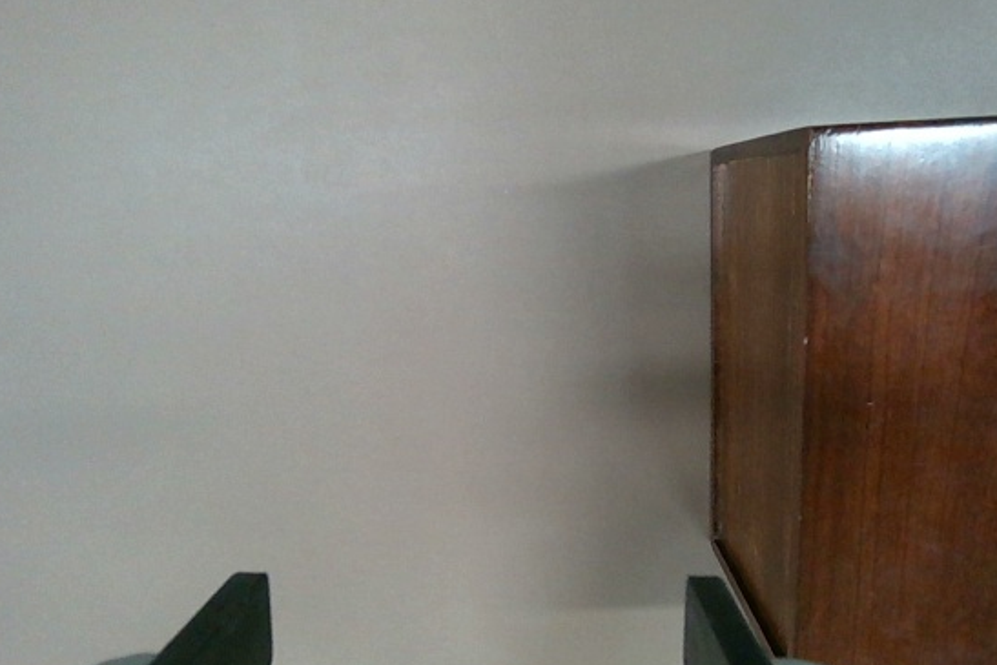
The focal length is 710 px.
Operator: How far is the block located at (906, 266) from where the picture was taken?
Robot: Approx. 38 centimetres
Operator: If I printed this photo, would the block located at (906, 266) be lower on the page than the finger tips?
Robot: No
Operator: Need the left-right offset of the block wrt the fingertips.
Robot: Right 22 centimetres
